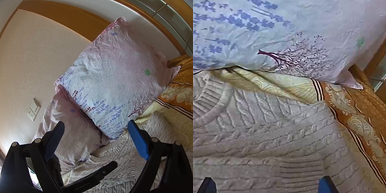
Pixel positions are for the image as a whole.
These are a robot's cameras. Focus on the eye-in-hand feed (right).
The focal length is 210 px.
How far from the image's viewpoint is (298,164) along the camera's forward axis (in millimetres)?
212

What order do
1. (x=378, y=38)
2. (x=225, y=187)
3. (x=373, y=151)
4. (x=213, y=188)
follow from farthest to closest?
1. (x=378, y=38)
2. (x=373, y=151)
3. (x=225, y=187)
4. (x=213, y=188)

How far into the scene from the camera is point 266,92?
301mm

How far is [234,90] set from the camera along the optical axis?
252 millimetres

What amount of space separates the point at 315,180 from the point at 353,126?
0.174 meters

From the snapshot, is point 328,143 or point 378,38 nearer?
point 328,143

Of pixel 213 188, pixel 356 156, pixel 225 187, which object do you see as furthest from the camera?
pixel 356 156

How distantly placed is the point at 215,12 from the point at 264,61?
0.101 m

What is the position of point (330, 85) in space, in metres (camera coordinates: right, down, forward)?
(0.078, -0.022, 0.389)

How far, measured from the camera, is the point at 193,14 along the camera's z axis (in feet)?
0.688

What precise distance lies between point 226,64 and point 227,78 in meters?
0.021

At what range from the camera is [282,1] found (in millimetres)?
236

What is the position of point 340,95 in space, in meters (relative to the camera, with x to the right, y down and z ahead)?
(0.098, -0.004, 0.399)

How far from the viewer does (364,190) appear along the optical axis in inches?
8.68

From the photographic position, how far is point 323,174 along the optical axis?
0.711 feet

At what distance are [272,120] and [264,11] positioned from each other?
133mm

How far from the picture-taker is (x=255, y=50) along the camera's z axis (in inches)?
10.72

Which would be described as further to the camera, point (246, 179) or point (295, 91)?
point (295, 91)

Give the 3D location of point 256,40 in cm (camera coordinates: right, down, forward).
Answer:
(-4.1, -7.3, 26.2)

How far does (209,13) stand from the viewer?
21.7cm

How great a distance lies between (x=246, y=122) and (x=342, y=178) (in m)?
0.129

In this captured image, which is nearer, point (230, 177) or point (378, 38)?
point (230, 177)

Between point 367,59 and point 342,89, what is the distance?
0.316 m
